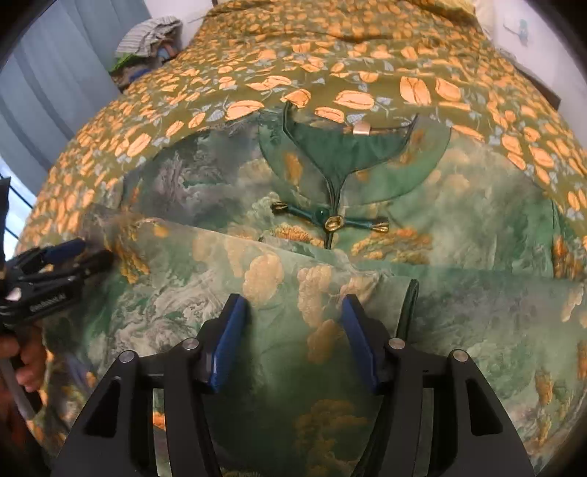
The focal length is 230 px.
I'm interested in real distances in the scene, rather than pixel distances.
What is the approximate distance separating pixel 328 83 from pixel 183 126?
0.213m

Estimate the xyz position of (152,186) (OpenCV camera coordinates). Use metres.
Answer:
(-0.115, -0.046, 0.155)

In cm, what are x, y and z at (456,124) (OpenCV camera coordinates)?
(18.6, -13.4, 18.2)

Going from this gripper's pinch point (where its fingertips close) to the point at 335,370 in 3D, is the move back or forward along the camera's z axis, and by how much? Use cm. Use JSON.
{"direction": "back", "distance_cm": 3.9}

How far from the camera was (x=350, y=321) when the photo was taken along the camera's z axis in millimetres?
92

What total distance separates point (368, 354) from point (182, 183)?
0.162m

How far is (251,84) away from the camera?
0.945 feet

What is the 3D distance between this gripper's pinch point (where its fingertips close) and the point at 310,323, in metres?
0.027

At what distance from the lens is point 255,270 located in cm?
12.0

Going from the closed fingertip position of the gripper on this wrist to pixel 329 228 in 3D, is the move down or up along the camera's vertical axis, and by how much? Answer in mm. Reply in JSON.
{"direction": "up", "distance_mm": 44}

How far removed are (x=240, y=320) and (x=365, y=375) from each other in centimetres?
6.1

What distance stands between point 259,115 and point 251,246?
0.126 m

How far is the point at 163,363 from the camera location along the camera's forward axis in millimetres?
65

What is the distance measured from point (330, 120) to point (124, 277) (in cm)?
23.4

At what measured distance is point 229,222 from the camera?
0.138 metres

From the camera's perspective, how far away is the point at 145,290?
0.409 feet

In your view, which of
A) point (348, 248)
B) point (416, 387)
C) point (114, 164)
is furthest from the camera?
point (114, 164)

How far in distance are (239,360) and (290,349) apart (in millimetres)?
26

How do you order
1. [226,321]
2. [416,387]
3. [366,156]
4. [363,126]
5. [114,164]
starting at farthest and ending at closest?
[114,164] > [363,126] > [366,156] > [226,321] > [416,387]

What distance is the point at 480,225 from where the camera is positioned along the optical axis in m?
0.104

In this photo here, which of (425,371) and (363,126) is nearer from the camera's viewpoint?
(425,371)

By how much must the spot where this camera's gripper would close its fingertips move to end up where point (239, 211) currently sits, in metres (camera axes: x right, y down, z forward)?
(-0.036, -0.056, 0.011)

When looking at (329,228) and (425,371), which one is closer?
(425,371)

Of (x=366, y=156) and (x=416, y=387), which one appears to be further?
(x=366, y=156)

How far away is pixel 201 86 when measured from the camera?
350 mm

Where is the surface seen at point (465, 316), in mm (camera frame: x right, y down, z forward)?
(88, 38, 87)

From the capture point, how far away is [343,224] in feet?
0.424
